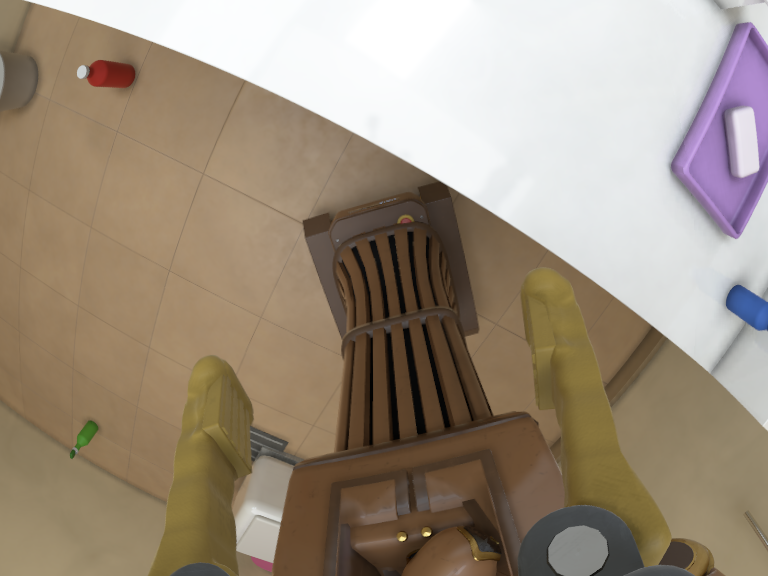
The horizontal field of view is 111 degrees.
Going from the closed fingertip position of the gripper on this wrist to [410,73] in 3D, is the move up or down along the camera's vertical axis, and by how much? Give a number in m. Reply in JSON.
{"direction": "up", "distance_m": 0.225}

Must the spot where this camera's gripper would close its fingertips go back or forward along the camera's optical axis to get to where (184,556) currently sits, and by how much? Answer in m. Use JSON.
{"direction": "back", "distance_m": 0.074}

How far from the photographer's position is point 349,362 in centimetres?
73.6

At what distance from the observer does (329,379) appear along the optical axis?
156.1 cm

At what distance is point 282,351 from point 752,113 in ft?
5.058

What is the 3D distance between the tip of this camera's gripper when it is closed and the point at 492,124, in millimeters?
312

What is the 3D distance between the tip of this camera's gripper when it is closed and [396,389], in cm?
49.1

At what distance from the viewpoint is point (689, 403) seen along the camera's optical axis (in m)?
1.198

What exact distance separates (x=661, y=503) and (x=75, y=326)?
2.572 meters

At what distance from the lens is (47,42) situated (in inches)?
37.38

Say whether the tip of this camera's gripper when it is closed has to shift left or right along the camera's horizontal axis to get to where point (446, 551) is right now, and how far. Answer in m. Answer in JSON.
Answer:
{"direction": "right", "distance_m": 0.057}

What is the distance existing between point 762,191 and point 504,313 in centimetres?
113.5

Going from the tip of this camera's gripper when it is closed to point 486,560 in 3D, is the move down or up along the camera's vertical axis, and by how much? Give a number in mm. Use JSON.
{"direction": "down", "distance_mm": 216}

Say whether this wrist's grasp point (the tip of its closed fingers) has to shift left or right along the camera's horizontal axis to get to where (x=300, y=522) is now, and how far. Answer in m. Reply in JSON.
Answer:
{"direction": "left", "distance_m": 0.092}

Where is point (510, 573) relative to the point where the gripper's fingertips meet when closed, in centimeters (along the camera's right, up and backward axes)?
(11.2, -22.6, -13.6)

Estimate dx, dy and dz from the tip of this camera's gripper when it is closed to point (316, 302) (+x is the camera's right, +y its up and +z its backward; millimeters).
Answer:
(-241, -32, -1290)

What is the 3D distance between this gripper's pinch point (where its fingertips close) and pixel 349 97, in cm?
29.7

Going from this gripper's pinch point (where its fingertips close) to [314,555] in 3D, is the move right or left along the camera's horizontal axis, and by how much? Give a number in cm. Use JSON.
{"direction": "left", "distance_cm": 7.0}

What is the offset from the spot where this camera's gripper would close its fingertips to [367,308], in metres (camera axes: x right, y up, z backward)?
(-0.035, -0.026, -0.777)

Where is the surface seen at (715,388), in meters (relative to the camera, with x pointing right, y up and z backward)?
(1.261, -0.382, -1.111)
